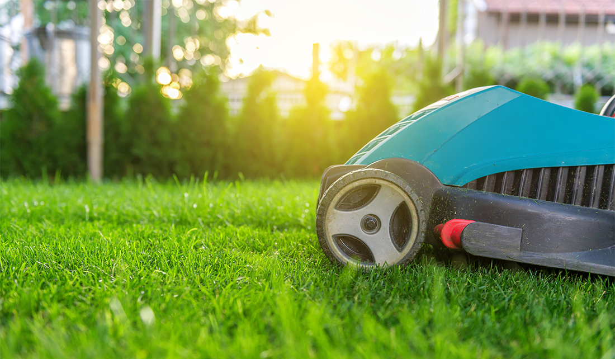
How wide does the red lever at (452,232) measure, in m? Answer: Approximately 0.042 m.
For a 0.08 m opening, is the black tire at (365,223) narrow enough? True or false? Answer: false
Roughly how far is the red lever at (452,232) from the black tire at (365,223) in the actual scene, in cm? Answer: About 12.5 cm.
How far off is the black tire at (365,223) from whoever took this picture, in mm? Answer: Looks like 779 mm.
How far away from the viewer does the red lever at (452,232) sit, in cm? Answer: Depth: 76.0 cm.
